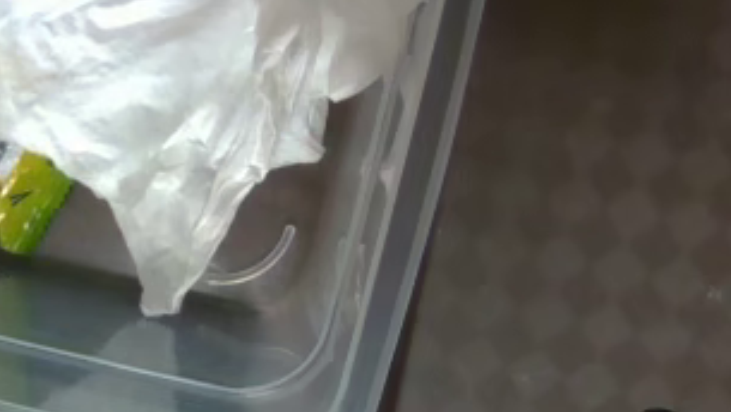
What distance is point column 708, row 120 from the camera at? 0.242 m
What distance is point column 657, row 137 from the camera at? 0.241 m
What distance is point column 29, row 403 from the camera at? 0.137 m
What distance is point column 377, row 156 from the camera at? 0.161 m
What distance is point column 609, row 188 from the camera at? 0.240 m
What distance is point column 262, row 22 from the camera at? 0.203 m
